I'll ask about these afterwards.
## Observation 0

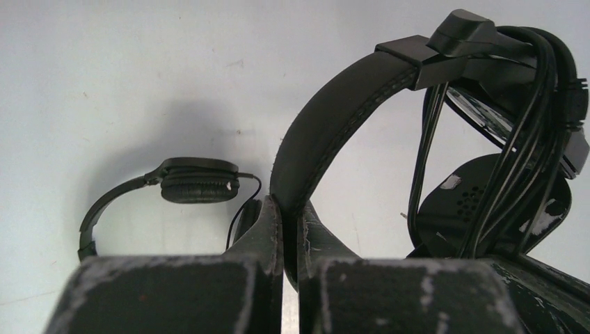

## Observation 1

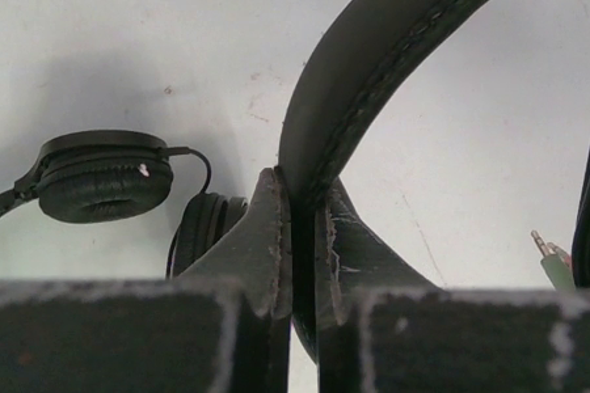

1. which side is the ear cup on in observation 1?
Left.
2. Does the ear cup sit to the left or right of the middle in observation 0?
Left.
